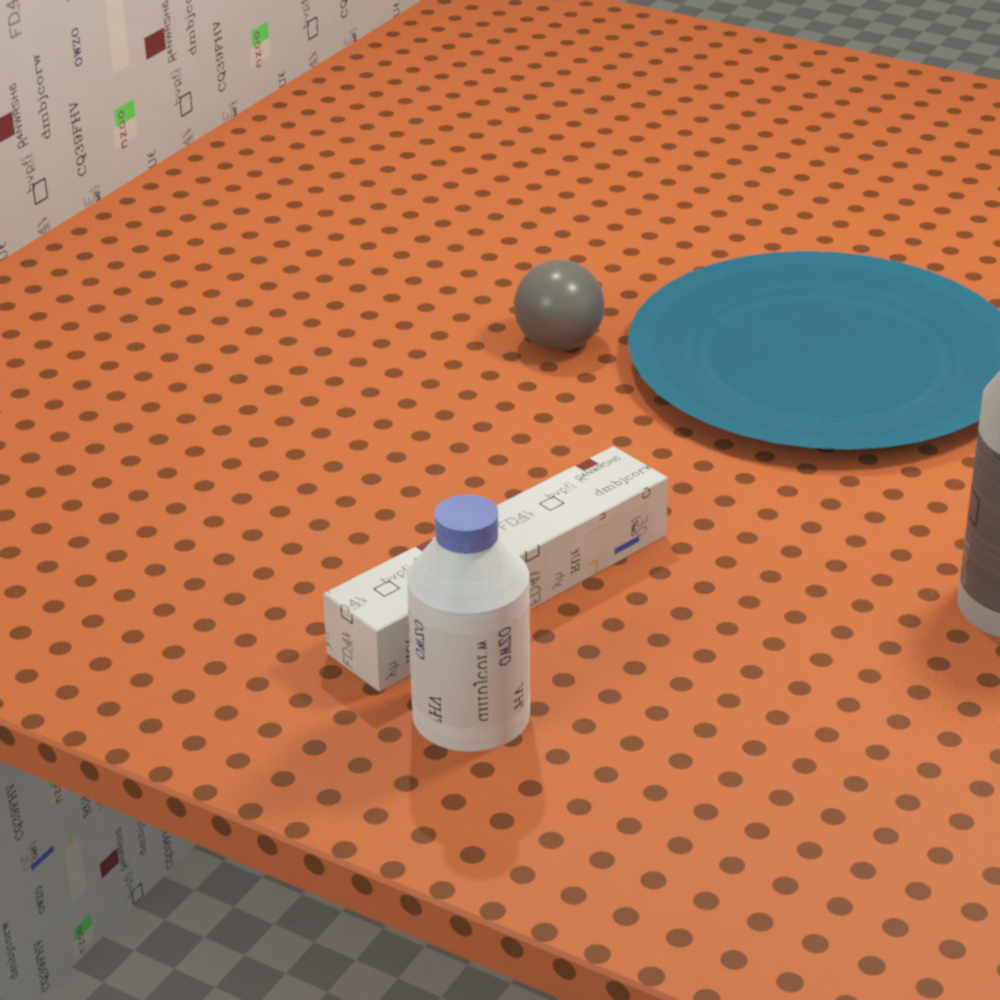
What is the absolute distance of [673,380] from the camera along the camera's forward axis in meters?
1.37

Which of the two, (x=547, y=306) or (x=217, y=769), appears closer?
(x=217, y=769)

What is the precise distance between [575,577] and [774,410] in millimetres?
208

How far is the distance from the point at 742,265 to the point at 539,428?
22.2cm

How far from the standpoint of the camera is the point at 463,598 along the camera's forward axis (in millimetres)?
1060

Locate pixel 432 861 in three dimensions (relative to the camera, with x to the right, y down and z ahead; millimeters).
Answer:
(-31, 166, 1043)

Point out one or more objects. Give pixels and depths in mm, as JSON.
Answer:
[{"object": "plate", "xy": [819, 349], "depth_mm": 1416}, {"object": "box", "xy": [538, 527], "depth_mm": 1196}]

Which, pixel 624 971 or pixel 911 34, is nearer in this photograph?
pixel 624 971

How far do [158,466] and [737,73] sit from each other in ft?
2.21

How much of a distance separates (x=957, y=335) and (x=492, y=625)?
48.1 centimetres

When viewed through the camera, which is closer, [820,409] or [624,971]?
[624,971]

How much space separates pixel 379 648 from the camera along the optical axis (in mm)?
1131

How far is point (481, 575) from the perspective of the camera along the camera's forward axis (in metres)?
1.06

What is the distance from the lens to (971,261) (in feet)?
4.98

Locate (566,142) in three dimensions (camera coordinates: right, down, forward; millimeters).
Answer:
(49, -264, 1678)

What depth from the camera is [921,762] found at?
1097 mm

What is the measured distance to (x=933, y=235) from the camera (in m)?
1.55

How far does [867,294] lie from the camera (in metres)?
1.47
